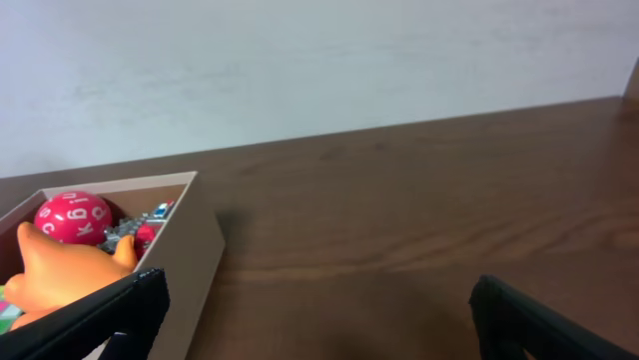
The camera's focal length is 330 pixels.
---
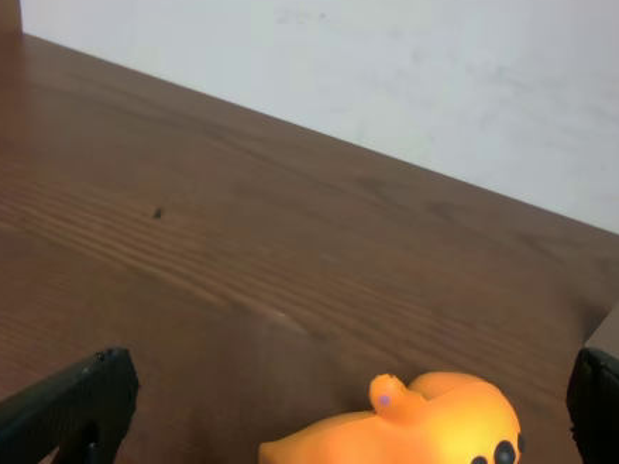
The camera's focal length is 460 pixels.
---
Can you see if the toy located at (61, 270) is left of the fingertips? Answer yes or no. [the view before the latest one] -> Yes.
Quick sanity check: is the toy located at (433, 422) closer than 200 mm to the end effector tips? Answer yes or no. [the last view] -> Yes.
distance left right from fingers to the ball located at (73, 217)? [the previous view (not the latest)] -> 242 mm to the left.
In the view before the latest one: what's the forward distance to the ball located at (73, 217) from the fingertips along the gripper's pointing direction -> Roughly 199 mm.
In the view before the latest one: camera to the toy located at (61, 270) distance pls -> Roughly 257 mm.
